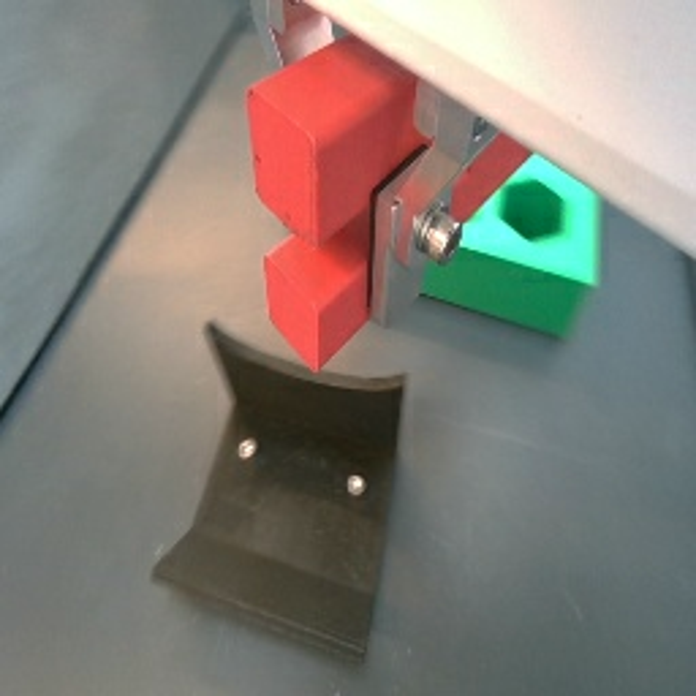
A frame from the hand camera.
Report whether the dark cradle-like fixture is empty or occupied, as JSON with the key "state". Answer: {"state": "empty"}
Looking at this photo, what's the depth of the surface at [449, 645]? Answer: About 9.5 inches from the camera.
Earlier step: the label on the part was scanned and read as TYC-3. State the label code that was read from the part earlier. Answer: The label code read earlier was TYC-3.
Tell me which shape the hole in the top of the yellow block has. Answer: The block with the hole in its top is green, not yellow, and the hole looks hexagonal.
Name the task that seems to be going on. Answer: Placing or inserting a held red part
